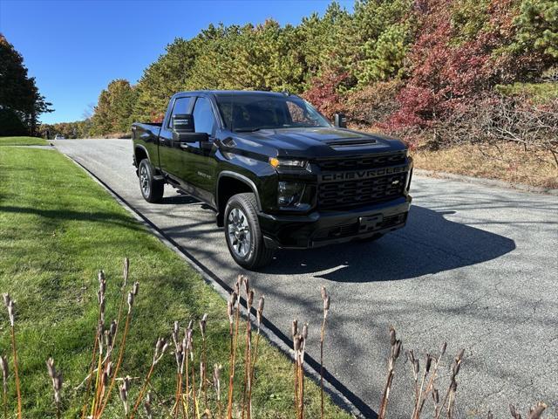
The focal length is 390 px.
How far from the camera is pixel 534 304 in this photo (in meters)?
3.59

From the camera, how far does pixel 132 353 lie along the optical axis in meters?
2.70

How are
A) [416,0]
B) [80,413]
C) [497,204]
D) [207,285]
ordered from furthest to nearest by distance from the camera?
1. [416,0]
2. [497,204]
3. [207,285]
4. [80,413]

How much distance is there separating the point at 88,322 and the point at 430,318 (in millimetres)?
2846

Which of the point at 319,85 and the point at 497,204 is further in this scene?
the point at 319,85

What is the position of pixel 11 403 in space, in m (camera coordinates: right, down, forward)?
(-1.51, 1.09, 2.19)

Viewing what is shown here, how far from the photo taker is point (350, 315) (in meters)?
3.46

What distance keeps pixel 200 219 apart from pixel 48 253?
8.63 ft

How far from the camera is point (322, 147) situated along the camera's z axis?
12.4 ft

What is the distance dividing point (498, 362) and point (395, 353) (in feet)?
7.01

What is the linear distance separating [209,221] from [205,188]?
143 cm

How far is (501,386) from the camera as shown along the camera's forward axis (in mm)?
2559

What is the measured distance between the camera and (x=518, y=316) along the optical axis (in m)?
3.40

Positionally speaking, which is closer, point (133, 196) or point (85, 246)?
point (85, 246)

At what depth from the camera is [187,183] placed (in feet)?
19.1

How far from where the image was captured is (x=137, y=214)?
265 inches

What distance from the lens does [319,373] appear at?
2688 mm

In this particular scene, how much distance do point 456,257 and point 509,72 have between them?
36.7 feet

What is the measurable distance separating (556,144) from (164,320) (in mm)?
11371

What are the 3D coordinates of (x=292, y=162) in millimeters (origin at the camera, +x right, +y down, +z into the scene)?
(130, -447, 3723)

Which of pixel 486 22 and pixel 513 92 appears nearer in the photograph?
pixel 513 92

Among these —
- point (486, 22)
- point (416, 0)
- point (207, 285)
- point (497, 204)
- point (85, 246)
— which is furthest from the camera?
point (416, 0)

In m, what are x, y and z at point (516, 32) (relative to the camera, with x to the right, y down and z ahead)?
(8.05, -5.98, 13.15)
